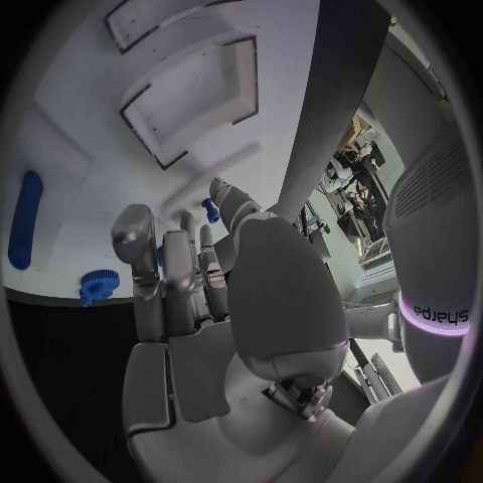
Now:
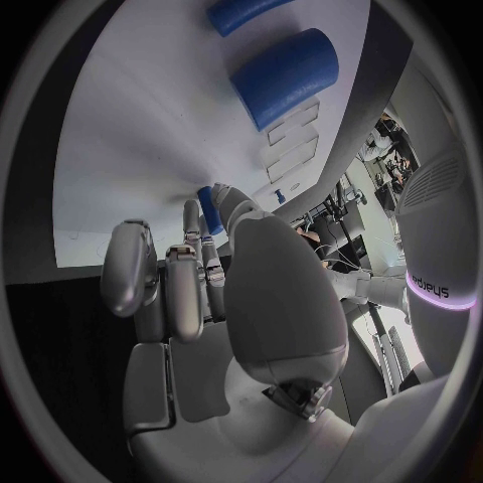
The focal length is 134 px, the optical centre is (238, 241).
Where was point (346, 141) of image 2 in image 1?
[316, 137]
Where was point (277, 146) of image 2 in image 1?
[145, 57]
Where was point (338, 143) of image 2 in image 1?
[305, 135]
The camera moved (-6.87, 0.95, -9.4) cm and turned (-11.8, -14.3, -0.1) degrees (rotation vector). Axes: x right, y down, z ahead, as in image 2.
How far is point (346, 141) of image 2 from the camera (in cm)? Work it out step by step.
In image 1: (316, 137)
Lens distortion: too large to triangulate
Depth by eye ≈ 19.2 cm
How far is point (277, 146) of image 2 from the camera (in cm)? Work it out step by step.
In image 1: (145, 57)
Lens distortion: too large to triangulate
Depth by eye ≈ 11.6 cm
